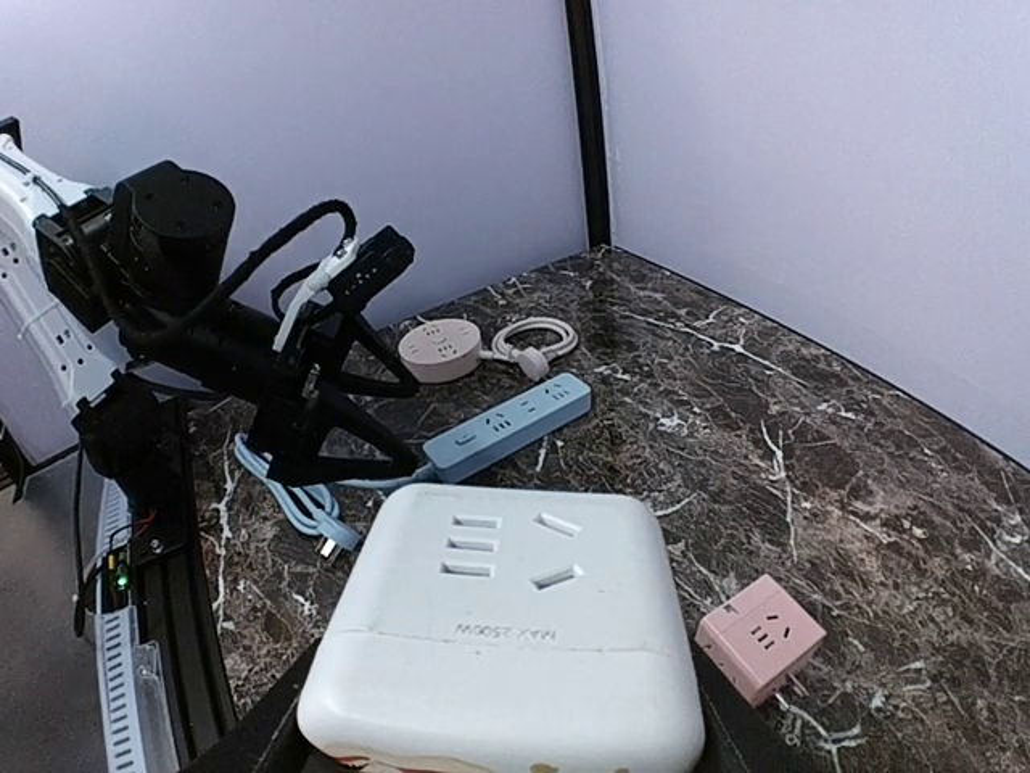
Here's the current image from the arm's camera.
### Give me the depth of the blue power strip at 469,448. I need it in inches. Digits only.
20

